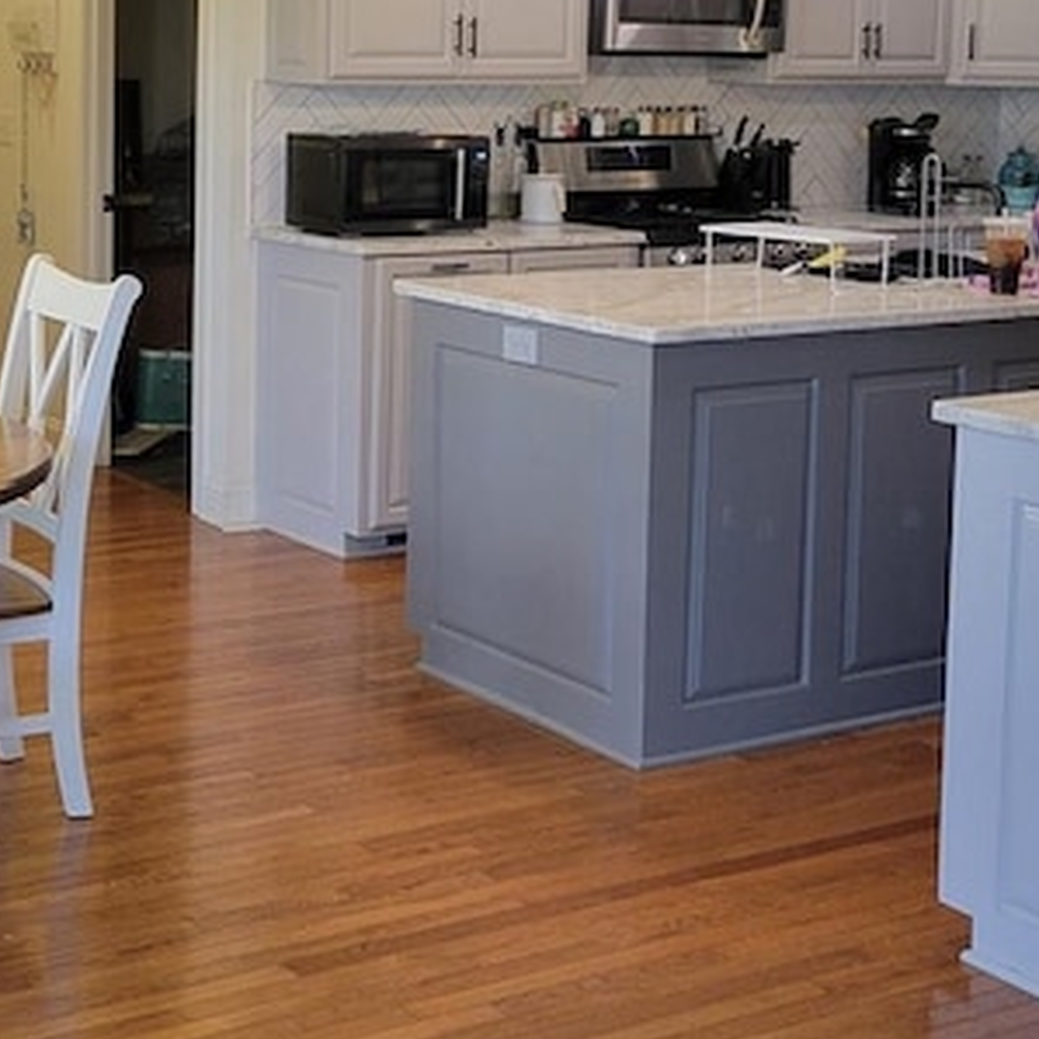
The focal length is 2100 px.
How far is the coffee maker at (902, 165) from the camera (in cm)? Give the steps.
Edge pixels: (903, 117), (903, 217)
Actual size ≈ 36.3 cm
Size in the image = 217 - 117 = 100 px
Depth = focal length × actual size / size in the image = 2100 × 36.3 / 100 = 762.3 cm
